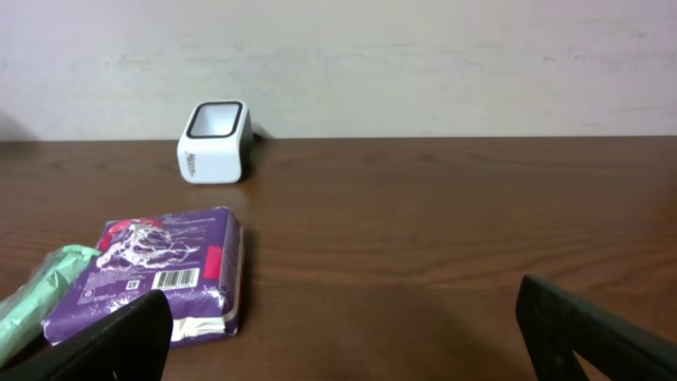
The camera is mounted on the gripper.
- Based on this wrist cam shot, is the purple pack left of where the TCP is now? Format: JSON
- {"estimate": true}
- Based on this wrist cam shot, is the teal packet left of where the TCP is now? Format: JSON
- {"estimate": true}
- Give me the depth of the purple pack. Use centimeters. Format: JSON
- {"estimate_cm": 28.1}
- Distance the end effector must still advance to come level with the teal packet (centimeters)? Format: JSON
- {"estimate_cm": 14.0}
